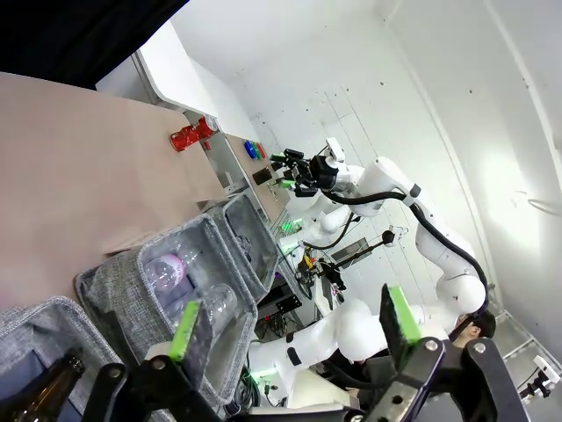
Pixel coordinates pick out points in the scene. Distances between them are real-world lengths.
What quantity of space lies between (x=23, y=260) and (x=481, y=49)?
8.484 ft

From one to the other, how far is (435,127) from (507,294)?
2.137m

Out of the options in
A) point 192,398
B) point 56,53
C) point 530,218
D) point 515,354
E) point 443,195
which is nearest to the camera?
point 192,398

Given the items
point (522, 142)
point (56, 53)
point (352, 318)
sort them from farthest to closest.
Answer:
point (522, 142) → point (352, 318) → point (56, 53)

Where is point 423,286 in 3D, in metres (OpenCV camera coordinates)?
(1.683, 0.829, 3.457)

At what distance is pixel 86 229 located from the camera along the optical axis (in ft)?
1.288

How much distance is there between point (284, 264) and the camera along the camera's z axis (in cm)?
190.0

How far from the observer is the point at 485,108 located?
2118 millimetres

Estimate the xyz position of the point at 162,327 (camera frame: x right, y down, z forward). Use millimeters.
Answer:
(-126, 119, 310)

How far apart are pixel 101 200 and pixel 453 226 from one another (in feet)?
11.990

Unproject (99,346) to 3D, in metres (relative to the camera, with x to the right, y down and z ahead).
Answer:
(-0.172, 0.124, 0.250)

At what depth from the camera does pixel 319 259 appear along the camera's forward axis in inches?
97.41

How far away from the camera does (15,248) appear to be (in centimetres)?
26.4

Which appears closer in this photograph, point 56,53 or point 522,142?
point 56,53

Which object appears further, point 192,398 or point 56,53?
point 56,53

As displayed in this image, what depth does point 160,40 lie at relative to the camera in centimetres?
111.3

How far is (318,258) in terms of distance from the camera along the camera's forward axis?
8.111 feet

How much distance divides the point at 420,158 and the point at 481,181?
74.2 cm

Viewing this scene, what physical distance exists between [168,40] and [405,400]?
1.521 m

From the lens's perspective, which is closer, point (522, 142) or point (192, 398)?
point (192, 398)

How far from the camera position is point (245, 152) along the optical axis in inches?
83.62

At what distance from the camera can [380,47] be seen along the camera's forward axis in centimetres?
307.1

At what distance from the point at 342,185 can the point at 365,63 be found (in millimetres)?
2844
